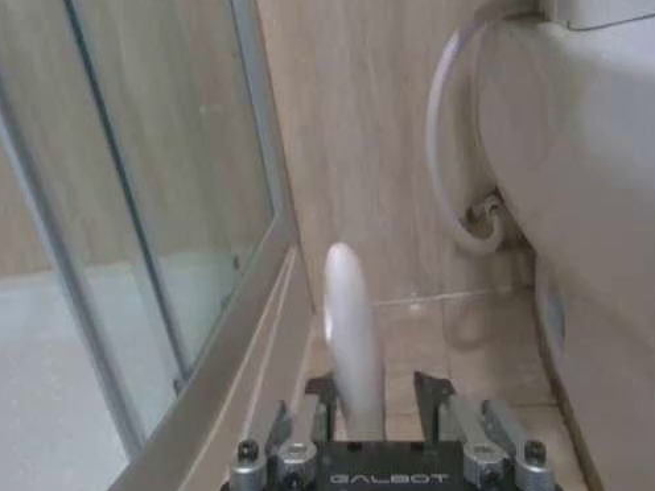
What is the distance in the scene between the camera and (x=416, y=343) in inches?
29.50

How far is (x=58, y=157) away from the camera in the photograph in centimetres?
38.6

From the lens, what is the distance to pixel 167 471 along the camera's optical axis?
17.77 inches

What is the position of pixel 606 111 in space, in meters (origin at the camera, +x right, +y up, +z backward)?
(0.196, 0.071, -0.289)

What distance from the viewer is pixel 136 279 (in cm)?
46.3

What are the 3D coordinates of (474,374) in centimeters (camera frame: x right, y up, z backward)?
(23.6, -15.6, -67.3)

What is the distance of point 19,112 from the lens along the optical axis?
1.167 ft

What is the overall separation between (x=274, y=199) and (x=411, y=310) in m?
0.30

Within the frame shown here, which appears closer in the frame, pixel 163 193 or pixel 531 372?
pixel 163 193

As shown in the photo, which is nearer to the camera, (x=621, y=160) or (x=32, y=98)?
(x=621, y=160)

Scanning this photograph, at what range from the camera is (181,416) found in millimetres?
489

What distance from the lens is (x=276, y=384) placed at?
69.1 cm

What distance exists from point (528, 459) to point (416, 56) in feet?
2.16

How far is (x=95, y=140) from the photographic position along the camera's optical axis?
1.376ft

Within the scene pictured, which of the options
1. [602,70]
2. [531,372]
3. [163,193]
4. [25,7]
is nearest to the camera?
[602,70]

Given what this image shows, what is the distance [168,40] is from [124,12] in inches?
4.17

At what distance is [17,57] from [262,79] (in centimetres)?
42.0
